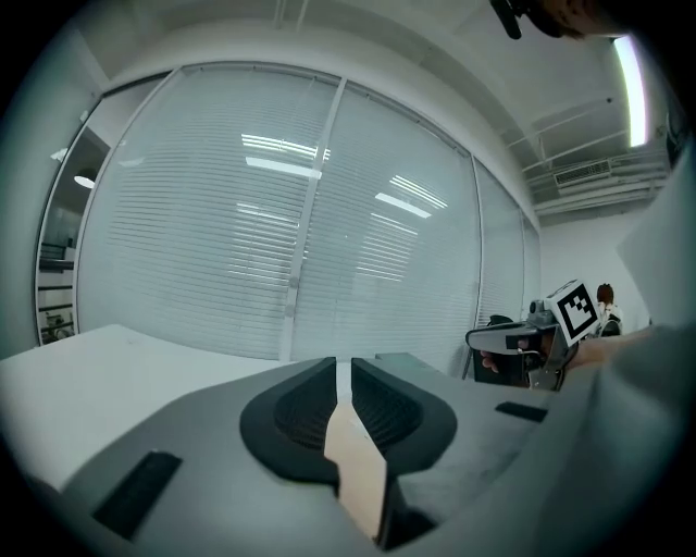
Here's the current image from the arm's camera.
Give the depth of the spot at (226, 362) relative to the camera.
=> Approximately 414mm.
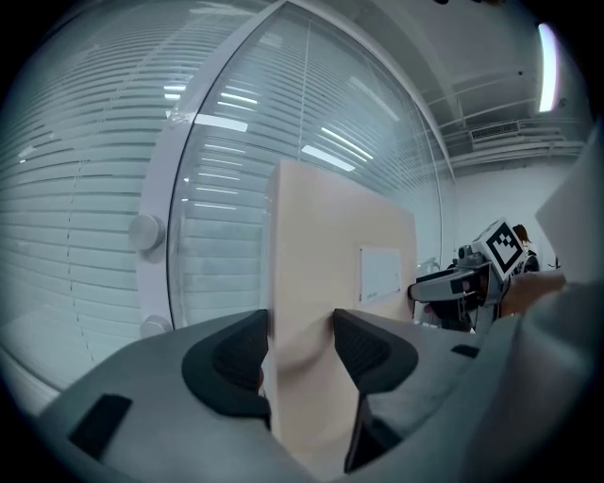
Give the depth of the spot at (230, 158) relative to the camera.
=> Approximately 151mm.
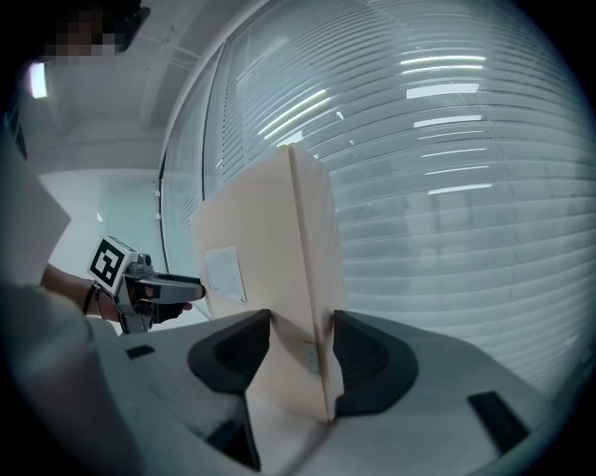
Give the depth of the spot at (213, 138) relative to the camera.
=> Approximately 317mm.
